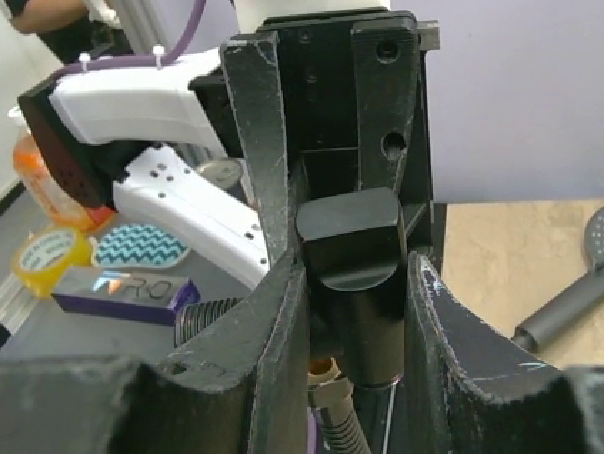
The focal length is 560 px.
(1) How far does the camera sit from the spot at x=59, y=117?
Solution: 18.7 inches
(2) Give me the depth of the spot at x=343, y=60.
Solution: 8.1 inches
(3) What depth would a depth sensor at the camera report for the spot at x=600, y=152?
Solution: 26.3 inches
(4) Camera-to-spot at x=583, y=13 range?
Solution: 22.0 inches
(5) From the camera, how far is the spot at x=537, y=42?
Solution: 23.4 inches
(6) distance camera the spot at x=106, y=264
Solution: 30.8 inches
